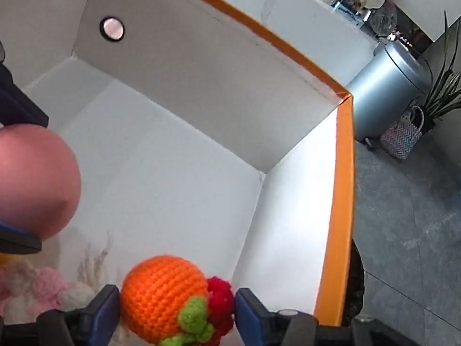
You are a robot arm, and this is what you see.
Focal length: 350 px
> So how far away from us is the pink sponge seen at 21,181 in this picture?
13.8 cm
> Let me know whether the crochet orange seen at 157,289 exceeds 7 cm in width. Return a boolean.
False
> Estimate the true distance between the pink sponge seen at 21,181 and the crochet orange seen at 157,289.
7.3 cm
